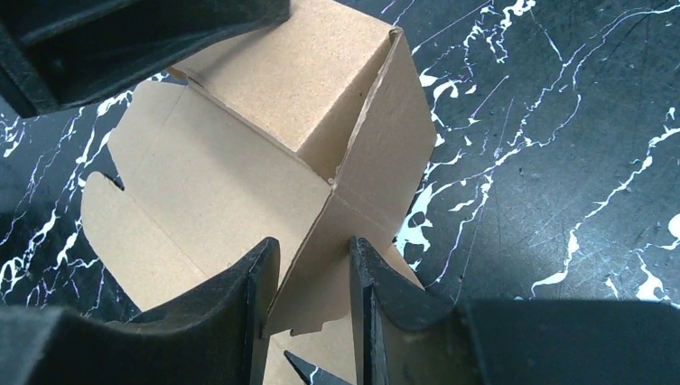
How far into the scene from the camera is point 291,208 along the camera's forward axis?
22.6 centimetres

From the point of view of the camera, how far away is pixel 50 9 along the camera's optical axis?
0.303ft

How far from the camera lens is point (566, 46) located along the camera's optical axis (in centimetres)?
18.5

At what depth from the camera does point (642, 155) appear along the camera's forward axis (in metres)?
0.165

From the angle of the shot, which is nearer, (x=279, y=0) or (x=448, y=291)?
(x=279, y=0)

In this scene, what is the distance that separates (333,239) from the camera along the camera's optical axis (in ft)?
0.459

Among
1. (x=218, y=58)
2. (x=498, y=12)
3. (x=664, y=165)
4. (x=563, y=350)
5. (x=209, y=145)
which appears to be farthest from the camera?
(x=209, y=145)

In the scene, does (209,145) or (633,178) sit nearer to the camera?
(633,178)

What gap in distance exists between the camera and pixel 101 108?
1.030ft

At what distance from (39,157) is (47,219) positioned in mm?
61

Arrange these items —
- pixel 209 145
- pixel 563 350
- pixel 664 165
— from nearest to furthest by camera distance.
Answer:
1. pixel 563 350
2. pixel 664 165
3. pixel 209 145

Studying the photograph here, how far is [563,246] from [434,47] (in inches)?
4.64

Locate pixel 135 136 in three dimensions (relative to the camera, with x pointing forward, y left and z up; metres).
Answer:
(0.290, 0.153, 0.042)

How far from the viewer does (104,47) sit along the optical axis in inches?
4.36

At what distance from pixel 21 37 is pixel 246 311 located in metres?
0.083

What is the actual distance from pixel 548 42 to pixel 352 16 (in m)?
0.114

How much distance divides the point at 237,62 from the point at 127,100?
0.703ft

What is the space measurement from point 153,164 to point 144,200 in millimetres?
26

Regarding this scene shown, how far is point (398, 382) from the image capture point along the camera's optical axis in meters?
0.058

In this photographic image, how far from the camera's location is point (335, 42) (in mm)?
126

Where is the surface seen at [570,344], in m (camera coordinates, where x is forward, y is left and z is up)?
(0.031, -0.018, -0.012)

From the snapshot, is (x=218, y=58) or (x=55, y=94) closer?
(x=55, y=94)

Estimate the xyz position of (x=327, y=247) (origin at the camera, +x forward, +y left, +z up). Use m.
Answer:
(0.138, 0.005, -0.019)
